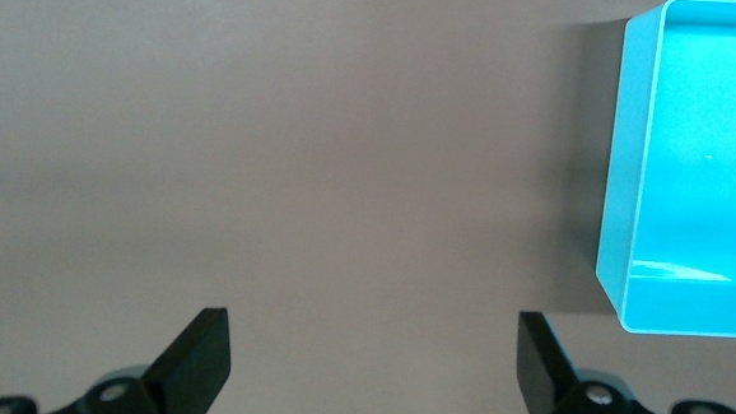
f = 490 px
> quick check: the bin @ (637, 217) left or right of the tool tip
Right.
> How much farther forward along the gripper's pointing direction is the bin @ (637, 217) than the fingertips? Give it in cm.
Approx. 27.3 cm.
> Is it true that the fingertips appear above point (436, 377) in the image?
Yes.
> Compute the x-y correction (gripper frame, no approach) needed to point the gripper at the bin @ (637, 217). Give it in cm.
Right by 21.7 cm, down by 4.0 cm.
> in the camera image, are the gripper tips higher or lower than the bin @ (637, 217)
Lower.
